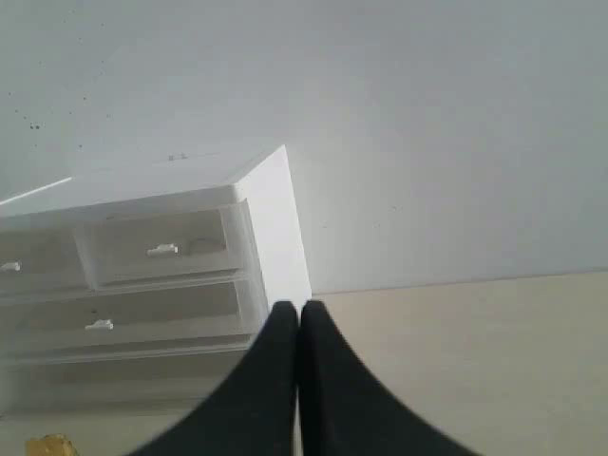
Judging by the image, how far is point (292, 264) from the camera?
24.01 inches

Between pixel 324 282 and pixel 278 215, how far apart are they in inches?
7.36

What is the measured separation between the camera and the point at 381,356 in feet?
1.776

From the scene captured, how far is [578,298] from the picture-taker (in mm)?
588

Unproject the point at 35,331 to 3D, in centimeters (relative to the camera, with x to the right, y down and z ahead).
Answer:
(-29.6, 13.5, 52.4)

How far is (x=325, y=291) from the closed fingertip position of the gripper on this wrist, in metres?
0.600

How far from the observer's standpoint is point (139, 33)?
0.632 meters

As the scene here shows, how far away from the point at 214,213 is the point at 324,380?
0.382 meters

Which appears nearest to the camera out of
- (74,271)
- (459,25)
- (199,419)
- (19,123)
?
(199,419)

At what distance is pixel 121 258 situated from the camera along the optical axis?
1.583 ft

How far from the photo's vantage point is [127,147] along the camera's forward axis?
68.8 cm

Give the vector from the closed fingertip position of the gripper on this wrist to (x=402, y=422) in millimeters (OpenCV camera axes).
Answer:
(15, -2, -53)

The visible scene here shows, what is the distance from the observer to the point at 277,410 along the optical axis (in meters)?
0.070

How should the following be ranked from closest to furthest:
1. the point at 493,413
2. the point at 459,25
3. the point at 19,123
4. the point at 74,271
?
the point at 493,413, the point at 74,271, the point at 459,25, the point at 19,123

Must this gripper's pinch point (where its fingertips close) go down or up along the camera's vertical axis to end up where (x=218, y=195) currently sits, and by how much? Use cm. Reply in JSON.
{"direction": "up", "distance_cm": 4.5}

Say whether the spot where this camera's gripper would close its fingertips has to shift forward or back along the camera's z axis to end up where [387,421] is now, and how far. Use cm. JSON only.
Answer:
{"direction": "back", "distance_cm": 5.3}

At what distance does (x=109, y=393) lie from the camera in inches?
21.15

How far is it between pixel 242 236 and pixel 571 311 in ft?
1.326

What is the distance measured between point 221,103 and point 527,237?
0.455m

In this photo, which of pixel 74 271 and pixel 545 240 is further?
pixel 545 240

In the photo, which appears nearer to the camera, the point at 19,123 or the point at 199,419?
the point at 199,419

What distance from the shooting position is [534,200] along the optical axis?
62.2 centimetres

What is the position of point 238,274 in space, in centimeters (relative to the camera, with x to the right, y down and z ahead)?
(-6.4, 6.4, 46.7)

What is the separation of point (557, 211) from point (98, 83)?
2.130ft

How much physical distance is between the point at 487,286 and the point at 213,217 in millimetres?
412

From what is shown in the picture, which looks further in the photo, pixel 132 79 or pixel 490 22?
pixel 132 79

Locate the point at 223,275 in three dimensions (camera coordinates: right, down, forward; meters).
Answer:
(-0.079, 0.066, 0.469)
